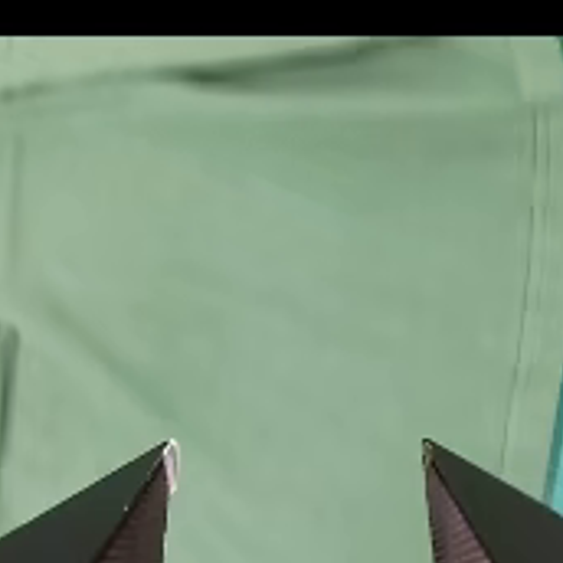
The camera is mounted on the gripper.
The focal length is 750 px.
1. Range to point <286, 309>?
Roughly 17.2 inches from the viewpoint.
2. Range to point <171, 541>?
Roughly 17.7 inches from the viewpoint.
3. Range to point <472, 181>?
Roughly 16.0 inches from the viewpoint.
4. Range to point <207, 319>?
Roughly 17.8 inches from the viewpoint.
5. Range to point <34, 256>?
Roughly 19.5 inches from the viewpoint.
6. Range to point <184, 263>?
Roughly 18.1 inches from the viewpoint.
